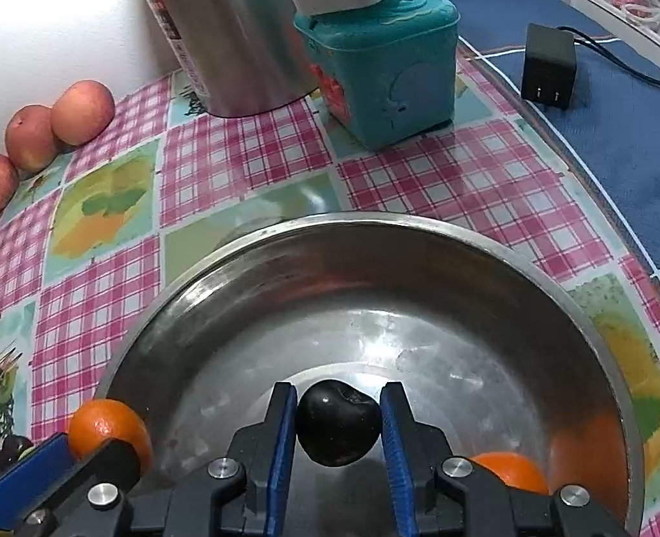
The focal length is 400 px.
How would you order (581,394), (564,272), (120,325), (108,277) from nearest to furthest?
(581,394)
(564,272)
(120,325)
(108,277)

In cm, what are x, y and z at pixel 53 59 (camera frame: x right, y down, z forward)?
(-30.6, -23.8, 31.2)

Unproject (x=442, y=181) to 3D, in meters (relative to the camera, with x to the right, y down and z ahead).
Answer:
(0.063, -0.050, 0.213)

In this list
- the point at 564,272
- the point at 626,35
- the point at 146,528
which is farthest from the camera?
the point at 626,35

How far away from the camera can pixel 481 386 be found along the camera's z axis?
152 mm

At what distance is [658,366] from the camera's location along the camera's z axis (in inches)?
5.23

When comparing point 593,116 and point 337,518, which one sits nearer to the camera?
point 337,518

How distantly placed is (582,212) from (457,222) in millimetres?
74

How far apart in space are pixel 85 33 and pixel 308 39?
0.991 feet

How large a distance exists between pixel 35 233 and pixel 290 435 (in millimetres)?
328

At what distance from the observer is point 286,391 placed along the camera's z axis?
110mm

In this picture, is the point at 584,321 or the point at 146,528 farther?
the point at 584,321

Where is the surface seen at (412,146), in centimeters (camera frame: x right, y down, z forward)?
(5.1, -7.6, 23.2)

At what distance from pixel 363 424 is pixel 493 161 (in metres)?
0.176

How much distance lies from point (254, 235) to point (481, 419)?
128 millimetres

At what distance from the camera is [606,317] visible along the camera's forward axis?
152mm

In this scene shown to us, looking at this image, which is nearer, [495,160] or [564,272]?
[564,272]

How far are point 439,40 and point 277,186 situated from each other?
0.128 m

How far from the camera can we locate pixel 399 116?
0.215 meters

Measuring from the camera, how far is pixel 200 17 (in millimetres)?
219

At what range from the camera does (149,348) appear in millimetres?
168

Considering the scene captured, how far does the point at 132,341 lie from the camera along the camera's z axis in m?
0.163

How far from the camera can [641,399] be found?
12.8 centimetres
